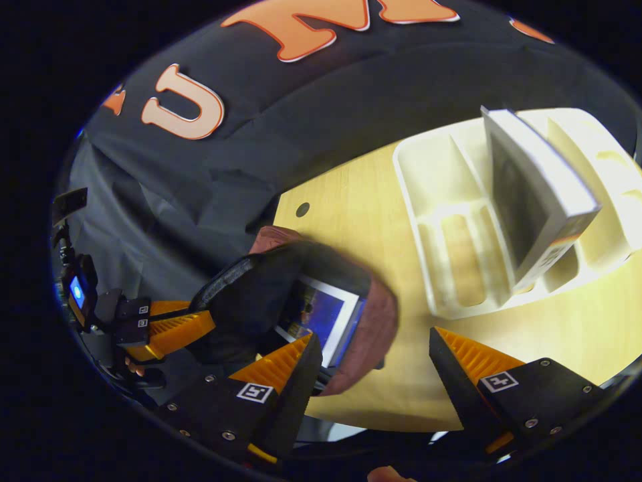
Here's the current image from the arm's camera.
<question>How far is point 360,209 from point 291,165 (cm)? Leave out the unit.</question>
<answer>29.1</answer>
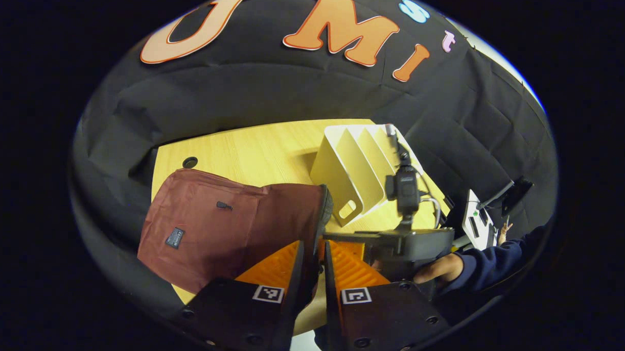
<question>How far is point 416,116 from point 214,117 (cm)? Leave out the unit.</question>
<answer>145.3</answer>
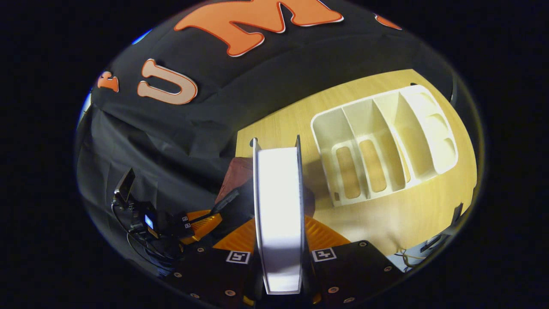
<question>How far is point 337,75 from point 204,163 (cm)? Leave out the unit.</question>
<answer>86.2</answer>
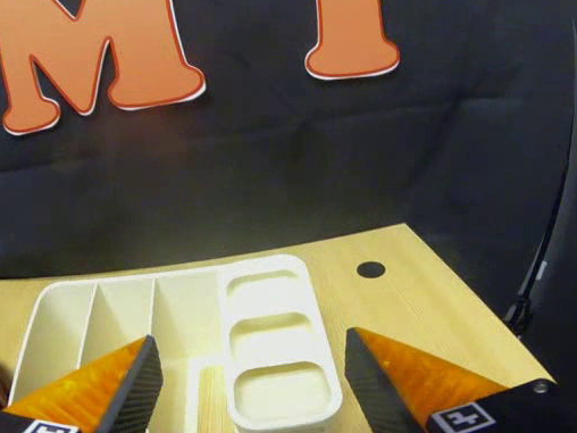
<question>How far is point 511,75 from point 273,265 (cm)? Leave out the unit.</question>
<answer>58.7</answer>
